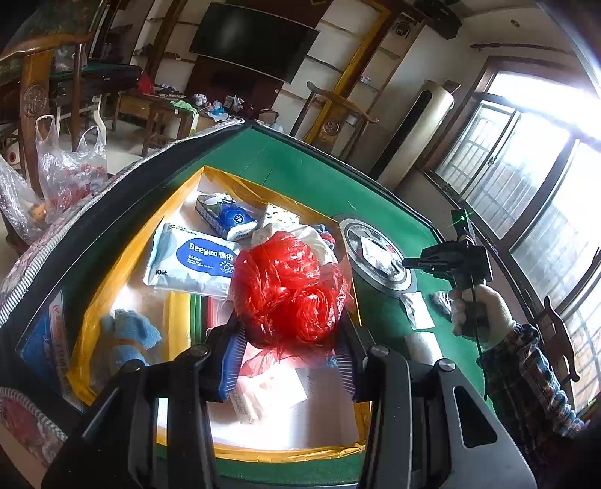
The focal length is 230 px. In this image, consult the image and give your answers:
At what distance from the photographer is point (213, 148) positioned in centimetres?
44.3

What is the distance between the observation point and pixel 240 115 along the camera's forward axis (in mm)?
2127

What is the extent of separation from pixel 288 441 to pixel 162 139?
2.165 m

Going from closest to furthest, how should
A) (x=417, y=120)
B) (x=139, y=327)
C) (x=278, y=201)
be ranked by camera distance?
(x=139, y=327) < (x=278, y=201) < (x=417, y=120)

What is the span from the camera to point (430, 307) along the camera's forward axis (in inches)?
15.50

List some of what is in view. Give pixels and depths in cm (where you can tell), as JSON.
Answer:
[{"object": "shallow yellow-rimmed cardboard tray", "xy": [123, 259], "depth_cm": 15.3}, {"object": "plaid sleeve", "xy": [526, 375]}, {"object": "light blue fuzzy cloth", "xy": [129, 333], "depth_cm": 12.3}, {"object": "green felt counter", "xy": [301, 176], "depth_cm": 54.3}, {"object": "crumpled red plastic bag", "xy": [289, 290], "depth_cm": 9.6}, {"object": "smaller blue-and-white patterned pack", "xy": [225, 218], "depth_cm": 26.5}]

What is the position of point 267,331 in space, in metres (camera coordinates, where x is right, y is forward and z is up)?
(-0.009, 0.090, -0.034)

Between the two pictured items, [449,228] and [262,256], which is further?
[449,228]

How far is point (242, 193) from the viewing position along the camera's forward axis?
327 mm

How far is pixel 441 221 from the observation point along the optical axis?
1.596 meters

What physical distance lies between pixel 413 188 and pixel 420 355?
2221 mm

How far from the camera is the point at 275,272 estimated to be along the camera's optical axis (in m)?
0.097

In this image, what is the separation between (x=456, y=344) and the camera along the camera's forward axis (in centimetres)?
34.7

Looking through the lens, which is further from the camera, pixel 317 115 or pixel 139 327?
pixel 317 115

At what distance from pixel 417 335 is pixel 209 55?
280.5cm

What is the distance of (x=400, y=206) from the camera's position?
801 mm

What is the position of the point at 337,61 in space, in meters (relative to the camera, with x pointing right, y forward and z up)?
(0.504, 1.772, 1.904)

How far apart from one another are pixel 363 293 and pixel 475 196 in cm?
189.3
